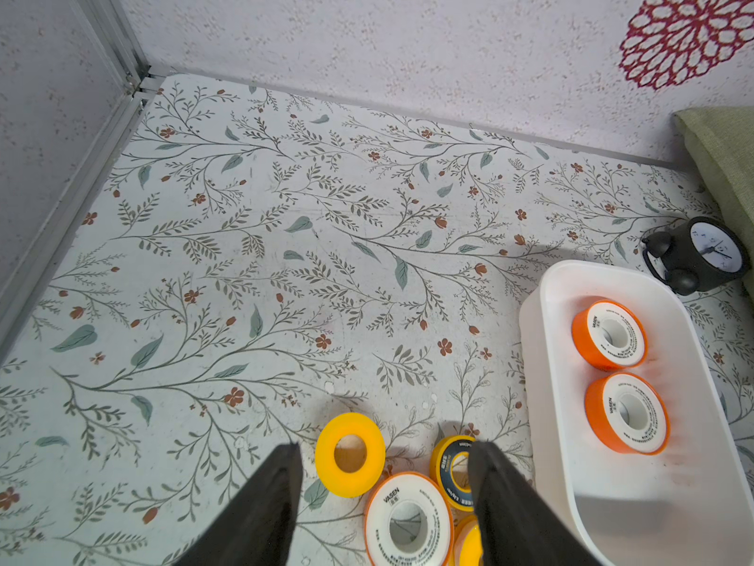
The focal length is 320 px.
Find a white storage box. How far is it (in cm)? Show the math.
Pixel: (662, 510)
Edges: (533, 456), (716, 394)
Apparent size = sqrt((716 - 533)**2 + (456 - 394)**2) = 193 px
Actual size ~ 17.5 cm
Distance from the camera = focal length * actual size / apparent size = 320 * 17.5 / 193 = 29.0 cm
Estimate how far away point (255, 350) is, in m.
0.302
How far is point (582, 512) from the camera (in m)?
0.282
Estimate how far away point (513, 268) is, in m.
0.383
